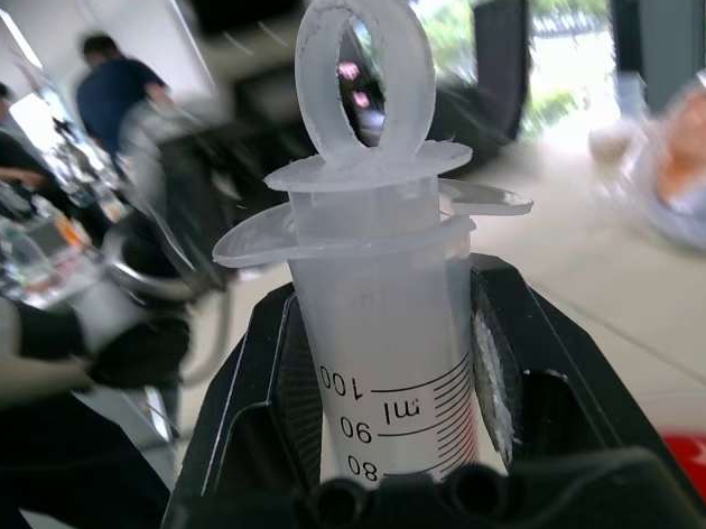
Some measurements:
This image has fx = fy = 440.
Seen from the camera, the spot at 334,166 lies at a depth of 7.8 centimeters.
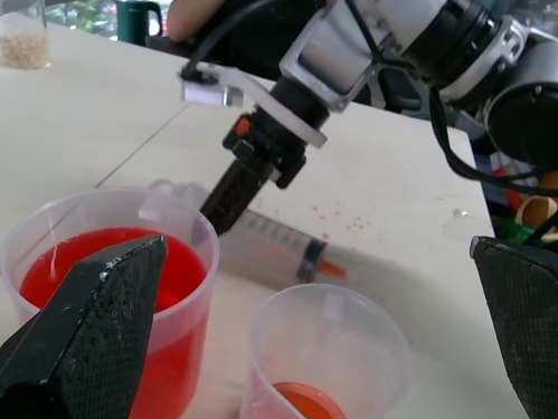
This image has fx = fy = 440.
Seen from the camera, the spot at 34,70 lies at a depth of 55.6 centimeters.
